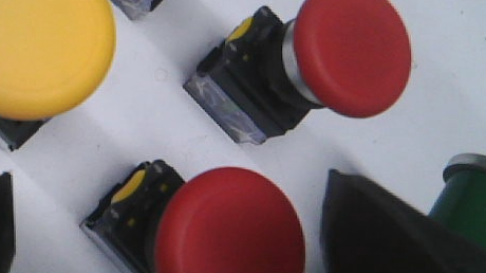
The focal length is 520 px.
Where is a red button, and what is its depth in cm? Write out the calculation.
Pixel: (228, 243)
Edges: (155, 253), (304, 253)
Span in pixels = 304 - 155 = 149 px
Actual span ~ 3.7 cm
Depth = focal length * actual span / span in pixels = 520 * 3.7 / 149 = 12.9 cm
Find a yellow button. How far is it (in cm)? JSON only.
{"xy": [21, 29], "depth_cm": 10.9}
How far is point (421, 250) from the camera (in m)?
0.081
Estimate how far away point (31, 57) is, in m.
0.108
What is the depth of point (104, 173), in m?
0.187
